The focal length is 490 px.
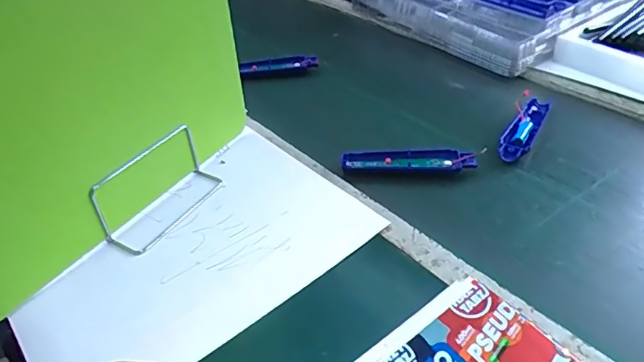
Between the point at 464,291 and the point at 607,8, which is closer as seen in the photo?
the point at 464,291

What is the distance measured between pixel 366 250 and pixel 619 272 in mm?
263

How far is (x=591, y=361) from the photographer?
42.7 centimetres

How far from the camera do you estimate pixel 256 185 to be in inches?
25.02

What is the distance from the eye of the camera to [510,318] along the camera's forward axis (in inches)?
17.51

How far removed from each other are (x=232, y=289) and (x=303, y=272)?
7.8 centimetres

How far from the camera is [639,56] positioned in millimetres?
810

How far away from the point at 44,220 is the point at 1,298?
0.090 metres

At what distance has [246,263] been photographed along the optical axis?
53.6 cm

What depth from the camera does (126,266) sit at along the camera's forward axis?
0.542m

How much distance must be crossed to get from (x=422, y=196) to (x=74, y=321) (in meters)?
0.418

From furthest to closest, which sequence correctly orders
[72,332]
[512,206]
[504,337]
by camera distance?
[512,206] → [72,332] → [504,337]

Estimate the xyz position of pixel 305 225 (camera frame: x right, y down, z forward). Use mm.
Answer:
(-19, 51, 565)

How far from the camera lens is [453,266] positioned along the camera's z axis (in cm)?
51.5

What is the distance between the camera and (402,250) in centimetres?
53.8

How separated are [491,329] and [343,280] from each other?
0.484 feet

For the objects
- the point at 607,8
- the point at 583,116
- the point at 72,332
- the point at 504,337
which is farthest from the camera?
the point at 607,8

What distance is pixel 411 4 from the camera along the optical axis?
3.074 ft

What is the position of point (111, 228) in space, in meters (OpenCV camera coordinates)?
(-0.248, 0.056, 0.581)

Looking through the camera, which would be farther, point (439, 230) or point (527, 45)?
point (527, 45)

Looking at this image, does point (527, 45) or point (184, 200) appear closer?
point (184, 200)

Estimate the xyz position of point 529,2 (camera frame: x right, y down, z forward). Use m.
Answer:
(0.385, -0.331, 0.915)

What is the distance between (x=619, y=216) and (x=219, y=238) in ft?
1.522
